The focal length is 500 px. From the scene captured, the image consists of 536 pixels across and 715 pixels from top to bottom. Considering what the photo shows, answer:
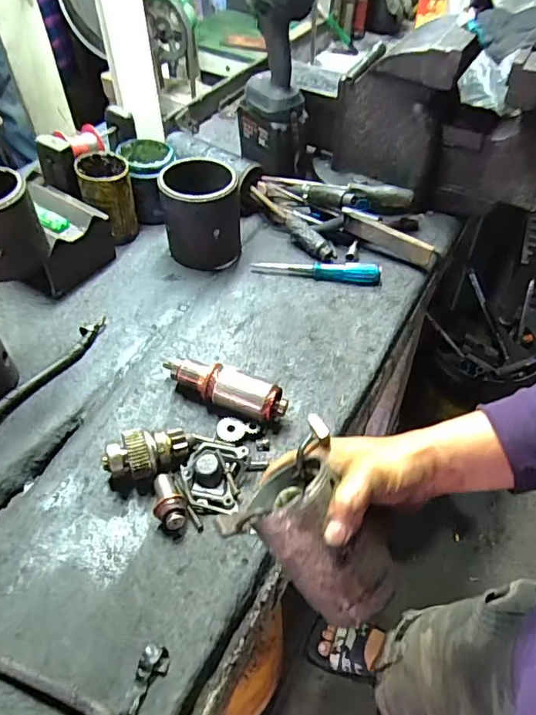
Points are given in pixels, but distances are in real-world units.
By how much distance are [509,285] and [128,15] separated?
4.716ft

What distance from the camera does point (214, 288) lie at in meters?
0.764

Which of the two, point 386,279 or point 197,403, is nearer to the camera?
point 197,403

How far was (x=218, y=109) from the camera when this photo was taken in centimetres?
111.7

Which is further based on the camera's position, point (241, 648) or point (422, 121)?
point (422, 121)

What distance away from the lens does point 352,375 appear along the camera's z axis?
662mm

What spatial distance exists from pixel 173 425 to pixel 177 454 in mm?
64

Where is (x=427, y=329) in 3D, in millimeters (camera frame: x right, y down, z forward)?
(447, -76, 1363)

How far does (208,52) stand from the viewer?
1.544 m

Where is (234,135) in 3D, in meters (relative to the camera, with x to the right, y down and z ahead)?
(-0.064, -0.458, 1.063)

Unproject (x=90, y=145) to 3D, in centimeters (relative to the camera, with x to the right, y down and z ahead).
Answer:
(-26.0, -31.5, 78.3)

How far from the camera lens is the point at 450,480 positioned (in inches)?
15.26

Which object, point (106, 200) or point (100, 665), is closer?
point (100, 665)

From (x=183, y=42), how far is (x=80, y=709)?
134.0 cm

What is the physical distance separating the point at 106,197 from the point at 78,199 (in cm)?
4.1

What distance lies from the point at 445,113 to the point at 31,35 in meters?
0.927

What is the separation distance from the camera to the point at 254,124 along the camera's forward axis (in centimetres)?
87.0

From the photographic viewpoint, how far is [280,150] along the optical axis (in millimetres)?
876

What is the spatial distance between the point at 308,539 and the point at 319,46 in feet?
4.367

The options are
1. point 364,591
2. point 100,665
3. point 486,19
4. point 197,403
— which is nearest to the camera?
point 364,591

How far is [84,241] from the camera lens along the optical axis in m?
0.732

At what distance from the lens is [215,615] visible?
47.2 centimetres

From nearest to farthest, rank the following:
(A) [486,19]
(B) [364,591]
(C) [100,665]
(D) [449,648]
(B) [364,591] → (C) [100,665] → (D) [449,648] → (A) [486,19]
